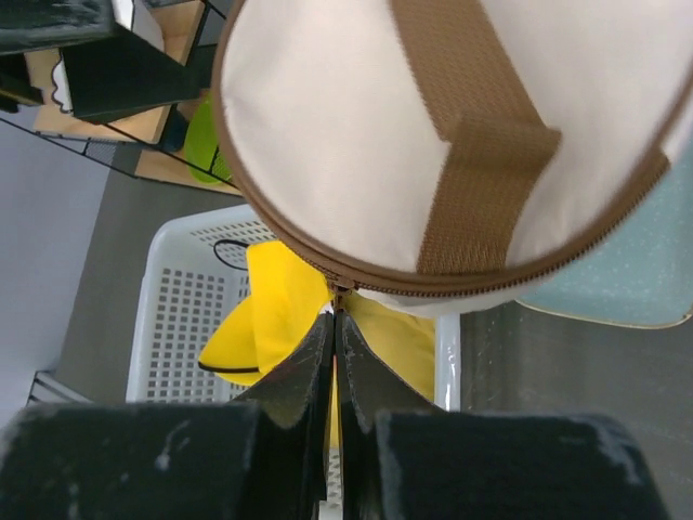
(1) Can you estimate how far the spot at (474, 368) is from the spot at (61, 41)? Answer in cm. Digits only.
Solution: 35.8
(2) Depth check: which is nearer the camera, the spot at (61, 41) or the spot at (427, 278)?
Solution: spot at (427, 278)
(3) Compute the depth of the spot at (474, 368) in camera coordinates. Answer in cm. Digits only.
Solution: 37.6
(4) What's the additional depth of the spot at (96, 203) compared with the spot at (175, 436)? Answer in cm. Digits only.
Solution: 75.6
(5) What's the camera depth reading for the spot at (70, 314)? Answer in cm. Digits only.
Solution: 73.7
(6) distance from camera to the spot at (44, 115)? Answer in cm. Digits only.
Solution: 54.6
